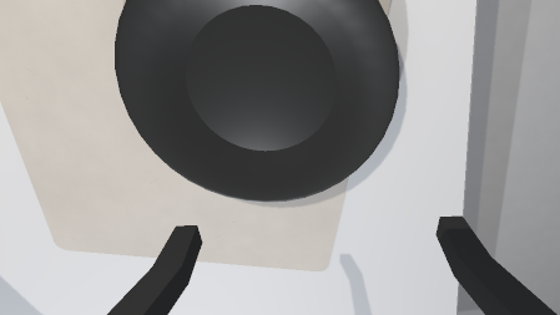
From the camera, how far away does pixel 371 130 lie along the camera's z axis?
10.23 inches

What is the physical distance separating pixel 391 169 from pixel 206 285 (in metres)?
0.250

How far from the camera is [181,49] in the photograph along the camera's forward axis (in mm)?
249

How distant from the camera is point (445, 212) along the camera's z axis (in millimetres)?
322

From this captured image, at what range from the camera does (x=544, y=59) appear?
1.107 m

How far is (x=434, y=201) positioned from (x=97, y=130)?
30.5 cm

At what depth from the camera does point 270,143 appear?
0.288 meters

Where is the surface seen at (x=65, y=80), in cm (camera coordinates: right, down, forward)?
(-16.3, -5.9, 27.5)

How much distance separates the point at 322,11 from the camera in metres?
0.226

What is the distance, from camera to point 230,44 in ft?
0.810

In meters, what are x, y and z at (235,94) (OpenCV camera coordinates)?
(-0.034, -0.049, 0.266)

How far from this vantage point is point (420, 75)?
0.254 metres
